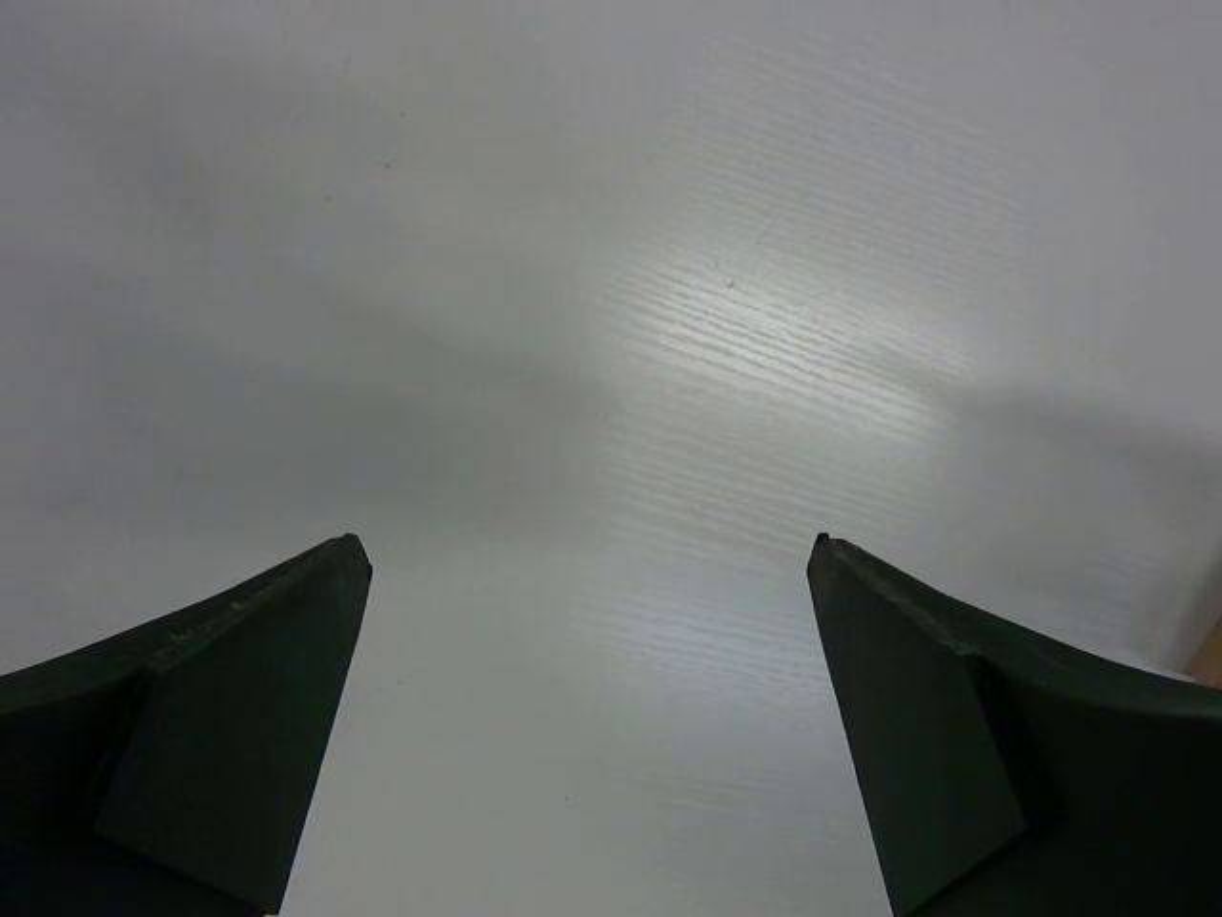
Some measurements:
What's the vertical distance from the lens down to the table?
around 25.7 centimeters

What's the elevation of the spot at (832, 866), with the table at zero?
around 0.0 centimeters

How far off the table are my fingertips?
around 11.8 centimeters

